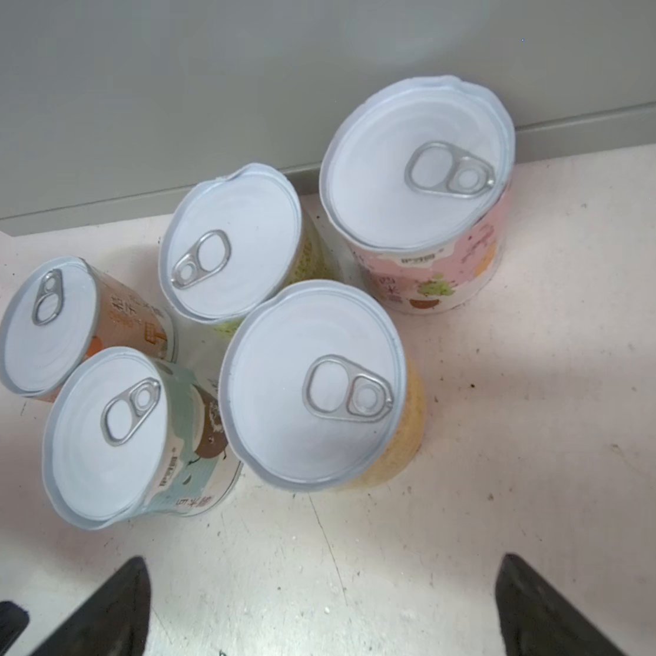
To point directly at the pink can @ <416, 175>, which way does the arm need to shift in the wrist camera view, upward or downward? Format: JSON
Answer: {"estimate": "up"}
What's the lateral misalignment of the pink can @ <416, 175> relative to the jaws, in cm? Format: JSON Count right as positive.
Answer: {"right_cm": 4.1}
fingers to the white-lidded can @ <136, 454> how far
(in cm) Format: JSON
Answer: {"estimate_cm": 10.6}
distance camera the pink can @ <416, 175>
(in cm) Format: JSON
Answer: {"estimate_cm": 15.4}
